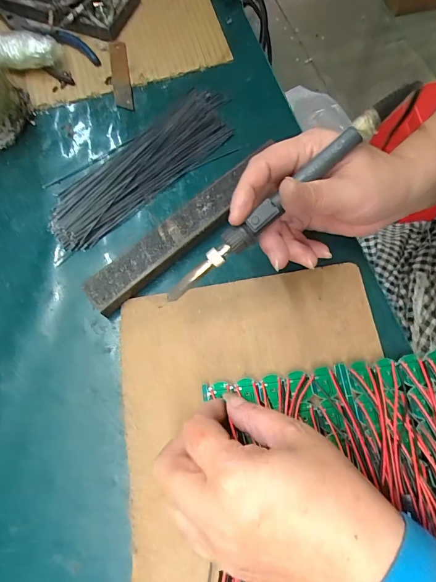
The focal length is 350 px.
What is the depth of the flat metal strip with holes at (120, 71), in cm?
36.6
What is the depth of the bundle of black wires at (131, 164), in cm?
33.1
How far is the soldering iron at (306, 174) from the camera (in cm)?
22.6
